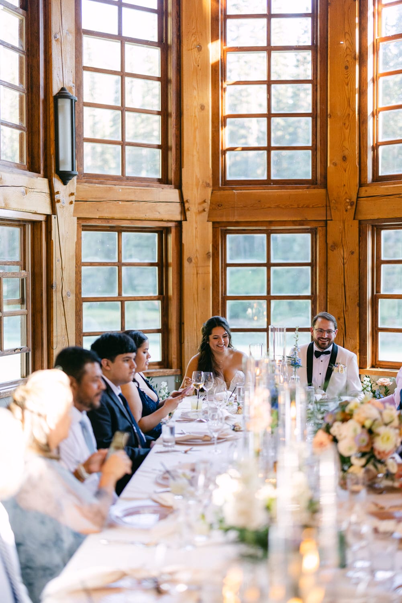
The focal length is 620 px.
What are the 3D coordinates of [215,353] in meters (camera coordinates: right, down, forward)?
(0.11, 0.39, 4.59)

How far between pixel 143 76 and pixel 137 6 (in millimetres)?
573

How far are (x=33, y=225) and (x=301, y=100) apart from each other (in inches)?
99.9

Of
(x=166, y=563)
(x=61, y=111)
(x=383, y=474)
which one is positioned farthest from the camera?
(x=61, y=111)

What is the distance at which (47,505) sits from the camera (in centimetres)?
176

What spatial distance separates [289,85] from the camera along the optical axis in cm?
537

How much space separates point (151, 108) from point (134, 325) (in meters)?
1.85

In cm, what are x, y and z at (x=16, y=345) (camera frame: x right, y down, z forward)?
(-135, 33, 454)

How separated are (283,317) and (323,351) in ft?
2.57

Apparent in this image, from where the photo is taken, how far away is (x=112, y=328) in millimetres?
5160

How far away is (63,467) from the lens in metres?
1.83

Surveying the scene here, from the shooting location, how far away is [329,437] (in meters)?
2.01

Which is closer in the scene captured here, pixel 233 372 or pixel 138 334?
pixel 138 334

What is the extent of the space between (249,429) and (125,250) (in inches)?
128

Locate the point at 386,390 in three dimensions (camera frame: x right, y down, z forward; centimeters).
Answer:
(151, 72, 503)

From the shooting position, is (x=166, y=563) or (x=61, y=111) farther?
(x=61, y=111)

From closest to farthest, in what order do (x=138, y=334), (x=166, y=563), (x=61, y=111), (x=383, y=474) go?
(x=166, y=563) → (x=383, y=474) → (x=138, y=334) → (x=61, y=111)

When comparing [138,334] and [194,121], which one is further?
[194,121]

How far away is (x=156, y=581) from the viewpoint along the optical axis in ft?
4.72

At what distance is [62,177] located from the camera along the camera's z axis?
467cm

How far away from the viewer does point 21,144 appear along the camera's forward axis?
457 cm

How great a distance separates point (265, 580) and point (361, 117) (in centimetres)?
471

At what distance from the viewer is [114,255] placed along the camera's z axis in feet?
17.0
